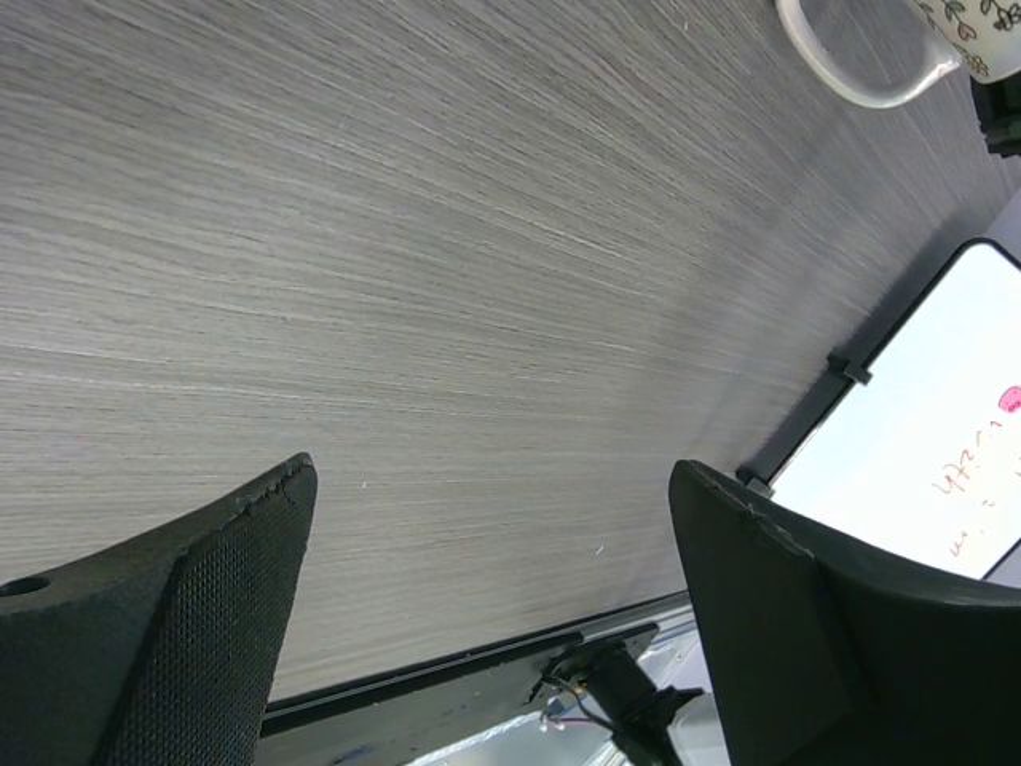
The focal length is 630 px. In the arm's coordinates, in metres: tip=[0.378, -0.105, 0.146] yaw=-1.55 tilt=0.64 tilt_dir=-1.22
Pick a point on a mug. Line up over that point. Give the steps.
Mug: at (973, 32)
Going straight down, the gripper lands at: (296, 253)
Offset right in the image ≈ 0.276 m
Offset up in the image ≈ 0.060 m
Image right, in the arm's axes = (cos(yaw), sin(yaw)) = (cos(-1.55), sin(-1.55)) = (0.021, -1.000)
Image up, in the arm's axes = (-sin(yaw), cos(yaw)) = (1.000, 0.021)
Move = offset right * image right + offset up * image up = 0.276 * (0.021, -1.000) + 0.060 * (1.000, 0.021) = (0.066, -0.275) m
Target = tip + move = (0.378, -0.105) + (0.066, -0.275) = (0.444, -0.380) m
Distance to move = sqrt(0.066^2 + (-0.275)^2) = 0.283 m
Lined up before moving (within 0.02 m)? 0.283 >= 0.02, so no
